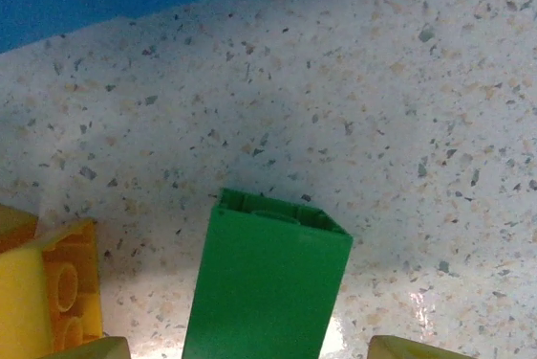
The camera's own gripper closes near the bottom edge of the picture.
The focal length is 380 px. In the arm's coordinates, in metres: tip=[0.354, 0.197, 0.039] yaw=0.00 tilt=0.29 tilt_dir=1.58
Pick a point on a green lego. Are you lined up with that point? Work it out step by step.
Green lego: at (274, 258)
Spot straight below the gripper: (248, 356)
Offset right in the image ≈ 0.006 m
Offset up in the image ≈ 0.027 m
Image right, in the arm's axes = (cos(yaw), sin(yaw)) = (cos(0.00), sin(0.00)) = (1.000, 0.000)
Image up, in the arm's axes = (-sin(yaw), cos(yaw)) = (0.000, 1.000)
Move = offset right · image right + offset up · image up = 0.006 · (1.000, 0.000) + 0.027 · (0.000, 1.000) = (0.006, 0.027) m
Target = tip + move = (0.354, 0.197) + (0.006, 0.027) = (0.360, 0.224) m
Distance to move = √(0.006² + 0.027²) = 0.028 m
Lined up (within 0.02 m)? 0.028 ≥ 0.02, so no
